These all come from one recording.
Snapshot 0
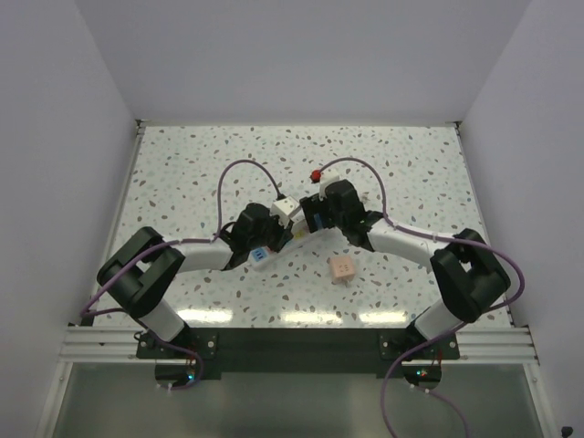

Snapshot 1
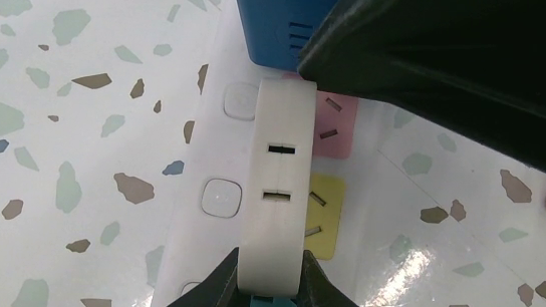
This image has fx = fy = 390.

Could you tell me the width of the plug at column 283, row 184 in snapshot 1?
Around 1.6 cm across.
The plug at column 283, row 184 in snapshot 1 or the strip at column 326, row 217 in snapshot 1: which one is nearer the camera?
The plug is closer to the camera.
